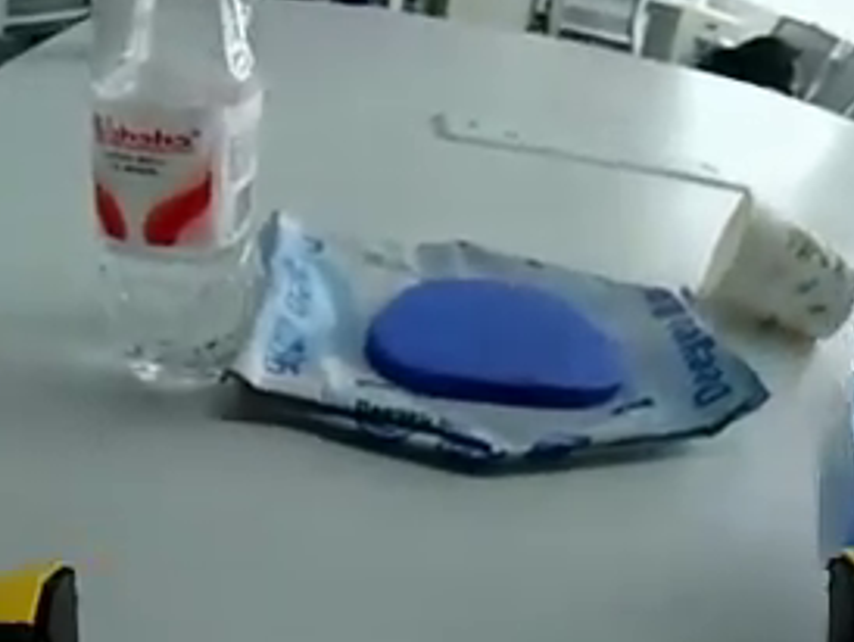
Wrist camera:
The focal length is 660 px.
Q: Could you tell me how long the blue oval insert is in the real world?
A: 0.112 m
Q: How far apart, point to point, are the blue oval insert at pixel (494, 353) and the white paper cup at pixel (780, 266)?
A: 0.177 m
